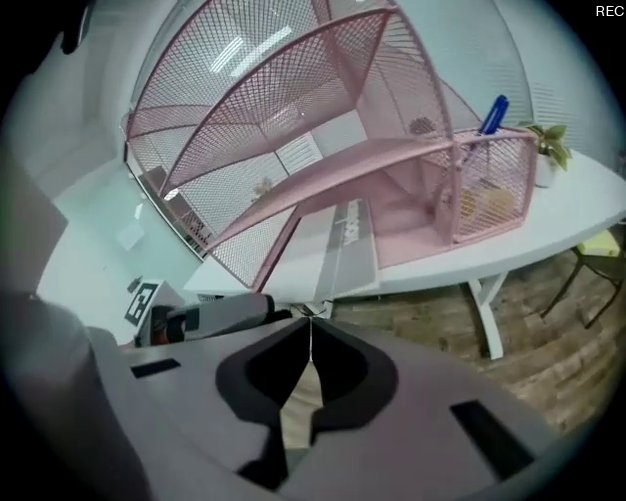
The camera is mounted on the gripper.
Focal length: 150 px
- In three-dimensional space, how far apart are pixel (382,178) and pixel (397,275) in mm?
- around 228 mm
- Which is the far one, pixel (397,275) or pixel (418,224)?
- pixel (418,224)
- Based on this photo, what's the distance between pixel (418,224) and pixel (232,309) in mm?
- around 192 mm
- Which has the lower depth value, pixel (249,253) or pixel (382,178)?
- pixel (249,253)
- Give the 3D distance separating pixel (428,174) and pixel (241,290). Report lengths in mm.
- around 269 mm
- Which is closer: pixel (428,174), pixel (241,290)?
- pixel (428,174)
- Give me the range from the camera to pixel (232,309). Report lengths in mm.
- around 108 mm
